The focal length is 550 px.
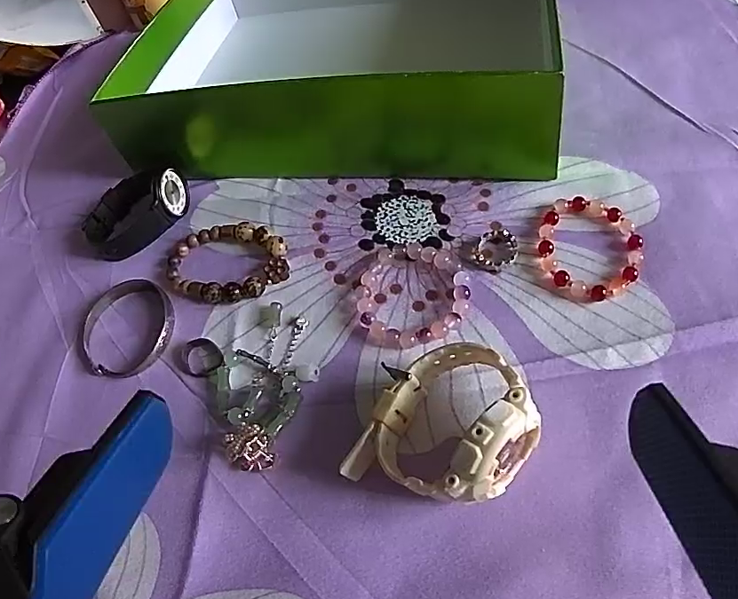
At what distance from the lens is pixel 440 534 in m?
0.205

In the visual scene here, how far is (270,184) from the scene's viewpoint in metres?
0.322

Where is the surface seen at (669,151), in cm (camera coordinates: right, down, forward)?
(17.5, -8.3, 27.6)

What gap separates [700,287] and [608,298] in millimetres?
49

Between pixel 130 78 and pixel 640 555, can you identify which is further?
pixel 130 78

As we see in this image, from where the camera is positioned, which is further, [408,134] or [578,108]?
[578,108]

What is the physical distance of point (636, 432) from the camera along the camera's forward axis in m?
0.102

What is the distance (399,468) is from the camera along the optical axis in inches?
8.33

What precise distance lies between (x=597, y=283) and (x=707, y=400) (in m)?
0.078

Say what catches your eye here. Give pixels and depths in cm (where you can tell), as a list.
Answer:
- red bead bracelet [590, 248]
- silver bangle [128, 324]
- pink bead bracelet [414, 299]
- empty green box [341, 120]: 27.1 cm
- brown bead bracelet [230, 264]
- green pendant necklace [252, 401]

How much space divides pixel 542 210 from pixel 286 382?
15.6cm

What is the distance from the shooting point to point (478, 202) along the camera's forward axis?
283 mm

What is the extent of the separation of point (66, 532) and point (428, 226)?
239 millimetres

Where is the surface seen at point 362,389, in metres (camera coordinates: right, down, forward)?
(-0.003, 0.041, 0.245)

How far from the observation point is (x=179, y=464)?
0.242 meters

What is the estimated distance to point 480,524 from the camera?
0.204 meters

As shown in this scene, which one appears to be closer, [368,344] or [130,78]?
[368,344]

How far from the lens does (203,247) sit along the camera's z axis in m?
0.308
